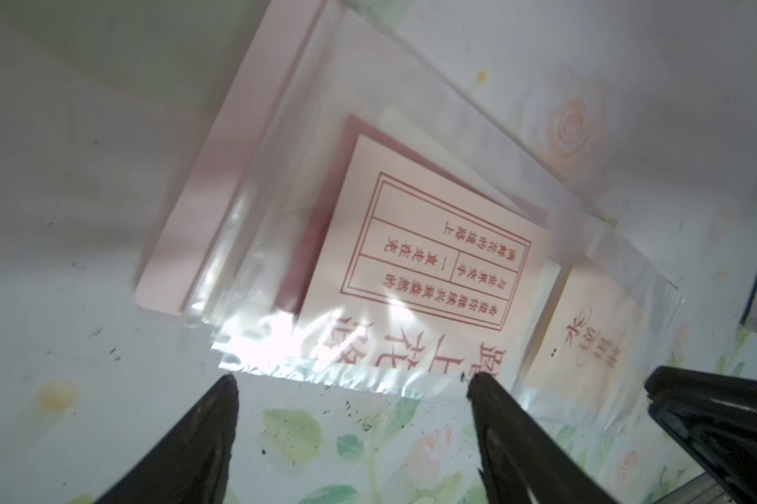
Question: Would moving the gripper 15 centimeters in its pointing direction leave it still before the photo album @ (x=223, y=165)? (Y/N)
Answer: N.

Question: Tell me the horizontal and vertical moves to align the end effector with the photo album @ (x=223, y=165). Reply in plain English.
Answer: Needs 5.6 centimeters to the left and 4.8 centimeters up to point at the photo album @ (x=223, y=165).

